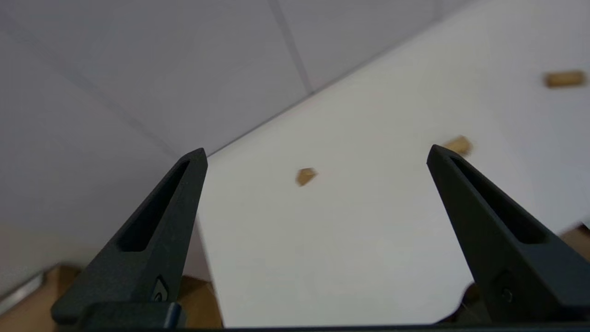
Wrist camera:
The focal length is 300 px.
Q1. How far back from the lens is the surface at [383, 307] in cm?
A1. 52.5

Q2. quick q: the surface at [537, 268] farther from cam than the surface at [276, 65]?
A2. no

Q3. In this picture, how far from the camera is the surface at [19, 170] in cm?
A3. 64.8

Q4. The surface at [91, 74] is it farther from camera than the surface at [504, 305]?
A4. yes

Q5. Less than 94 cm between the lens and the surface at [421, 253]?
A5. yes

